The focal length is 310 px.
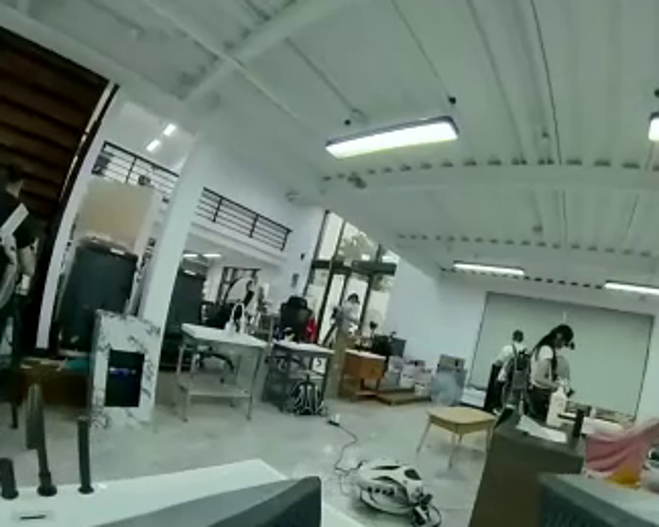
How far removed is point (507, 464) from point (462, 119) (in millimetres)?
2445

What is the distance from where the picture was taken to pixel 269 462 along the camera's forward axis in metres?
2.067

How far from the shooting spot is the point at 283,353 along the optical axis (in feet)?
12.237

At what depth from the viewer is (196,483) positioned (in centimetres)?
79.1

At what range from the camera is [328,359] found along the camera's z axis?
3.957 metres

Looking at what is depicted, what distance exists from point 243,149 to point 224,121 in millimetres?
344

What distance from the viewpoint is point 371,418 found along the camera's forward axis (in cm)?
373.3

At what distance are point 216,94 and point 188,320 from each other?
88.12 inches

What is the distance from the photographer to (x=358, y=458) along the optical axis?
2.355 metres

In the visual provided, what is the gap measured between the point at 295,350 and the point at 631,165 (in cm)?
383.9

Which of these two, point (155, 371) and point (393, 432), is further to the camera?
point (393, 432)

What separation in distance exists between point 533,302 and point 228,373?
4692 mm

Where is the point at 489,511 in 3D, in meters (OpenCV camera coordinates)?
(0.709, 1.204, 1.032)

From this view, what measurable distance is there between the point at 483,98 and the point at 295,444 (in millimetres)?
3166

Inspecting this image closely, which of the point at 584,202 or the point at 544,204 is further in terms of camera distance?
the point at 544,204

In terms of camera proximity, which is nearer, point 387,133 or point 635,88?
point 635,88

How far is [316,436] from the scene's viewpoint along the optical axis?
2787 mm

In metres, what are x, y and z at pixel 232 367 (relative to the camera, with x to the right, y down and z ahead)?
(-1.214, 1.201, 3.695)

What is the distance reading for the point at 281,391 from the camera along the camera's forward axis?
141.74 inches

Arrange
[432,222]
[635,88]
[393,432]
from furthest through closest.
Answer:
1. [432,222]
2. [393,432]
3. [635,88]

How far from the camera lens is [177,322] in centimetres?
320.4

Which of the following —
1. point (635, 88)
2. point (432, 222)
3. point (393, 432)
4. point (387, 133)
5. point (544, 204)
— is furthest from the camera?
point (432, 222)

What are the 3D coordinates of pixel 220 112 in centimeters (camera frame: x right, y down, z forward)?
(-112.7, -150.5, 315.5)
